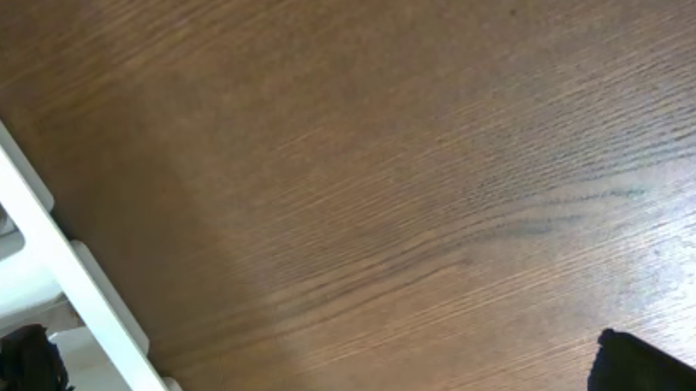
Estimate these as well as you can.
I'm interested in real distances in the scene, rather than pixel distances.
distance point (684, 28) to point (543, 366): 20 cm.
point (354, 24) depth from viewpoint: 28 cm.
camera depth of point (128, 154): 31 cm.
camera range to point (684, 28): 26 cm.
camera range to point (543, 188): 30 cm.
est. distance point (354, 24) to point (12, 121): 20 cm.
point (543, 188)–point (269, 304) distance: 17 cm.
